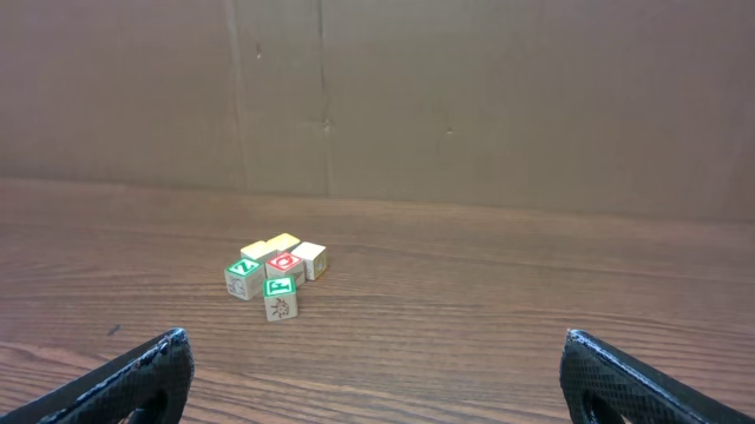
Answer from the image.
Lining my fingers up with the white block at column 244, row 272 takes a sideways move of 13.6 centimeters to the left.
The approach depth from the fingertips to the white block at column 244, row 272 is about 26.0 centimeters.
